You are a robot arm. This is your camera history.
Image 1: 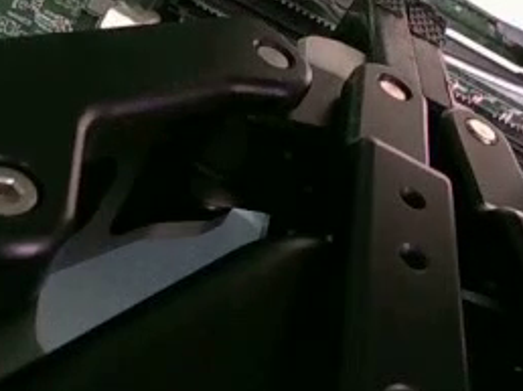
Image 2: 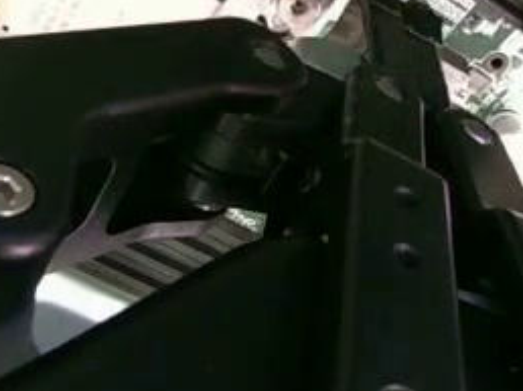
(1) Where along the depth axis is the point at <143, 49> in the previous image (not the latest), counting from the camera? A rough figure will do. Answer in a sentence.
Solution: By my estimate, the point at <143, 49> in the previous image (not the latest) is 4 in from the camera.
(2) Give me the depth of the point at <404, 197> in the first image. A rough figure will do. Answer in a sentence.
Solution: The photo places the point at <404, 197> in the first image at a depth of 4 in.
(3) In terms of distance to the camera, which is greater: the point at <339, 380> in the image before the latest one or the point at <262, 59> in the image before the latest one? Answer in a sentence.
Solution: Comparing the point at <339, 380> in the image before the latest one with the point at <262, 59> in the image before the latest one, the object at greater depth is the point at <262, 59> in the image before the latest one.
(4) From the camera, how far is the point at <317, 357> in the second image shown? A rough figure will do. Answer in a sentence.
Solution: The camera is separated from the point at <317, 357> in the second image shown by 3 in.
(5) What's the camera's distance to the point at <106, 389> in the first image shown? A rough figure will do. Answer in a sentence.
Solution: The depth of the point at <106, 389> in the first image shown is 3 in.
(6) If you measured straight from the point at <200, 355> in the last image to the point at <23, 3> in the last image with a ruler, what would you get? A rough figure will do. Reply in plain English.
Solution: Straight-line distance, the point at <200, 355> in the last image to the point at <23, 3> in the last image: 4 in.
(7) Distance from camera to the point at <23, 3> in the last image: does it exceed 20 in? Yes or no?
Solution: no
